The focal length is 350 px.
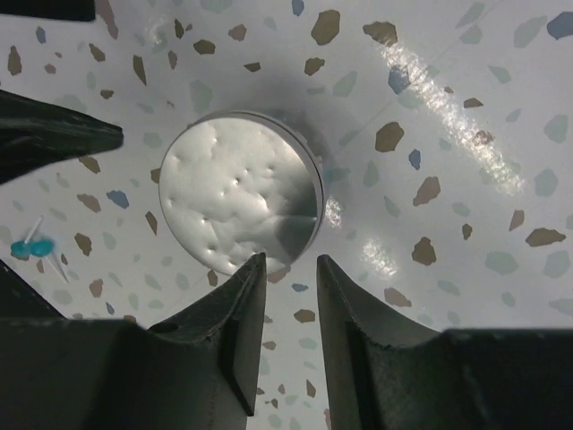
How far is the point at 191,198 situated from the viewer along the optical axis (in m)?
0.17

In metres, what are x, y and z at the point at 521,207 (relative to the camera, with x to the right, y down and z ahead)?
(0.134, -0.008, 0.206)

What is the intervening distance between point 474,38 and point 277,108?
0.11 m

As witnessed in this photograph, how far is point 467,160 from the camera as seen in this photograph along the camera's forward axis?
0.667ft

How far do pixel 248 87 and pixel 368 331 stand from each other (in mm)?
182

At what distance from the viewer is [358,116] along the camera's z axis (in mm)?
207

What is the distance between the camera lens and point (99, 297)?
29.9 cm

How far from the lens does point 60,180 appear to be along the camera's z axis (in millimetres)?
266

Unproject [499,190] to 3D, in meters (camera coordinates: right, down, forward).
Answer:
(0.121, -0.018, 0.205)

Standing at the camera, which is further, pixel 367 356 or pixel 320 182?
pixel 320 182

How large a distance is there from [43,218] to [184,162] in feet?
0.63

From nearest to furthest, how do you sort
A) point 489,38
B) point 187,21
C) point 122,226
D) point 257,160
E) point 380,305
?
point 380,305
point 257,160
point 489,38
point 187,21
point 122,226

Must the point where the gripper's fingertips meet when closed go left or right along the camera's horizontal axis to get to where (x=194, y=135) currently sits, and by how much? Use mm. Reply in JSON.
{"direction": "left", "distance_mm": 44}

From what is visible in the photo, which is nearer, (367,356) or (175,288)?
(367,356)

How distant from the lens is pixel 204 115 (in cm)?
22.6

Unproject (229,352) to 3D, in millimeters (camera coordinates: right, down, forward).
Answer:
(-13, 26, 69)

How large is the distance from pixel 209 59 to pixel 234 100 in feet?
0.09

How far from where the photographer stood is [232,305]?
9.1cm

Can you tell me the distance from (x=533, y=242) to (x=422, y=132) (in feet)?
0.31

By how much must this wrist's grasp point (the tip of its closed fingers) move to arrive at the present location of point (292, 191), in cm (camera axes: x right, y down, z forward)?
(0.1, -3.1, 1.2)

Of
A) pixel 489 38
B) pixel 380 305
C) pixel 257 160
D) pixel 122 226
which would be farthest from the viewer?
pixel 122 226

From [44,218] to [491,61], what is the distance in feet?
1.09

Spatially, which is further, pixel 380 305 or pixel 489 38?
pixel 489 38

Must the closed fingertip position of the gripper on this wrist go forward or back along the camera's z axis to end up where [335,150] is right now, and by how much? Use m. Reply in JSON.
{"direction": "forward", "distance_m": 0.067}

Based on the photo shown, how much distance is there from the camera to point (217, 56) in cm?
21.2

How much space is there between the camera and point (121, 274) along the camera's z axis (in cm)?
28.5

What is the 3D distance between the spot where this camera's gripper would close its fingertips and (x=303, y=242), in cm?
2.2
